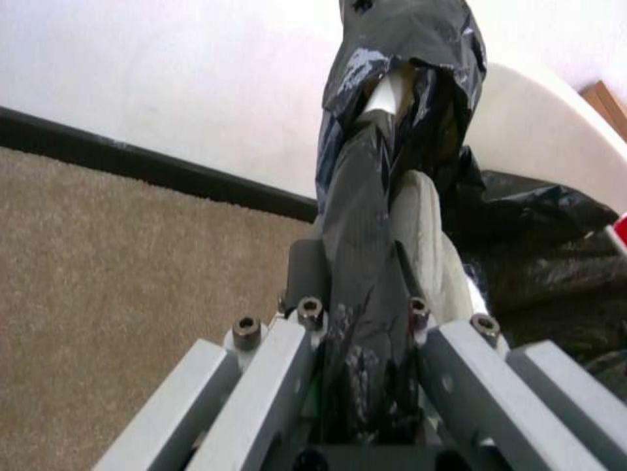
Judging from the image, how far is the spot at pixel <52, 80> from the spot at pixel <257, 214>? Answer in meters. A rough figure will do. Approximately 0.29 m.
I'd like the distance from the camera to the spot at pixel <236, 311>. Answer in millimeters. Approximately 466 mm.
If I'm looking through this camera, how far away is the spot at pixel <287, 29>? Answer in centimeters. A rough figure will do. Approximately 34 cm.
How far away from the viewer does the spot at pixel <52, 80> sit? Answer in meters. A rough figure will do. Approximately 0.35 m.
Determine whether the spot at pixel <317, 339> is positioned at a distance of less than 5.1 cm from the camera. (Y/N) N.
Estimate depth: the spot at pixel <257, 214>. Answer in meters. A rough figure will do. Approximately 0.53 m.
